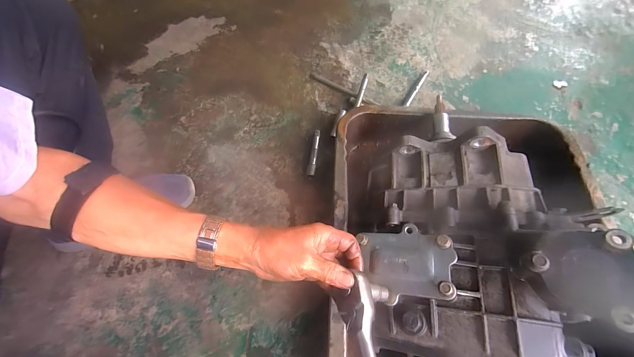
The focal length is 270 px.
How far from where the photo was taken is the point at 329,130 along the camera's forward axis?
0.628m

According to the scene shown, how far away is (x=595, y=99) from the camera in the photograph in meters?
0.656

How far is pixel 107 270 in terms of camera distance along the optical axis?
1.652ft

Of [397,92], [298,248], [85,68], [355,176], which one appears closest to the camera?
[298,248]

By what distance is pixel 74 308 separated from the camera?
476mm

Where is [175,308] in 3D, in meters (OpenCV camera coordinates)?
(-0.251, 0.230, 0.473)

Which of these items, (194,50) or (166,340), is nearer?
(166,340)

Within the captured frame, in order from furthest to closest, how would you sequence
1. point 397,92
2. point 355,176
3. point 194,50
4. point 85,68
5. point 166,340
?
point 194,50, point 397,92, point 355,176, point 166,340, point 85,68

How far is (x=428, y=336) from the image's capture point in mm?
318

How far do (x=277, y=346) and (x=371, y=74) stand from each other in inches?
26.32

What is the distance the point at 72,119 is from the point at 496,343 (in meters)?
0.546

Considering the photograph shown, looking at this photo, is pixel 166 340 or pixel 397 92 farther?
pixel 397 92

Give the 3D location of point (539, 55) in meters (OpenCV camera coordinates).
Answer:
(0.615, -0.338, 0.735)

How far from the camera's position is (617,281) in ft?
0.764

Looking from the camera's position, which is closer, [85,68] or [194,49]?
[85,68]

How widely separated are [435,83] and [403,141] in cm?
40.5

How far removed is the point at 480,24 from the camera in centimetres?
81.1

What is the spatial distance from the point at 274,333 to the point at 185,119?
20.63 inches

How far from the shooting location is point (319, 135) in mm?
616

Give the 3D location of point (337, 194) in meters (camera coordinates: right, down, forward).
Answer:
(0.035, 0.027, 0.452)

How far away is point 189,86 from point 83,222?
552 millimetres

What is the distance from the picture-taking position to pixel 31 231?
1.706ft

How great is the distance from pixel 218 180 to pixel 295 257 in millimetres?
387
